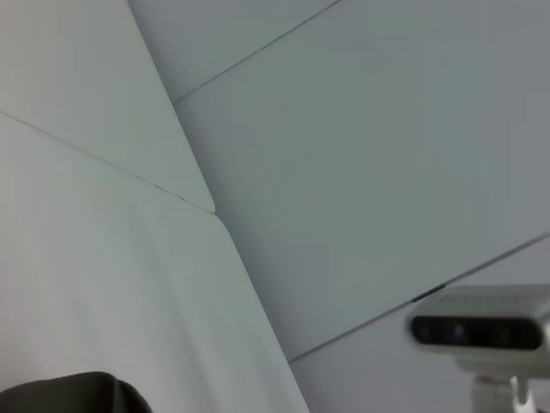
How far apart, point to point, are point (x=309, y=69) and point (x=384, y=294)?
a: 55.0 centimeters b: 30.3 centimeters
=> b
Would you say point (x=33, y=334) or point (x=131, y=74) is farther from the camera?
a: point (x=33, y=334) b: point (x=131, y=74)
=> b
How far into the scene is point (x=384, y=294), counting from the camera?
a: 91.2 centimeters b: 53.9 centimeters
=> a
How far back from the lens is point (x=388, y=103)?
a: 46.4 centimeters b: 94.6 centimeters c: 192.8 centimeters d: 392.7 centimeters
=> b
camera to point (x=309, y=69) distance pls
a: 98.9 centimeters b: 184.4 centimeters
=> a
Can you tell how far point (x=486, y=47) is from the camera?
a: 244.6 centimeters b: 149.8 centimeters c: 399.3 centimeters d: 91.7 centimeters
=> d
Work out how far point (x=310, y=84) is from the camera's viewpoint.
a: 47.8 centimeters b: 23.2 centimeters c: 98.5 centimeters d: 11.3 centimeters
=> c
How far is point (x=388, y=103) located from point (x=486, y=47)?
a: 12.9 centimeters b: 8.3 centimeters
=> a
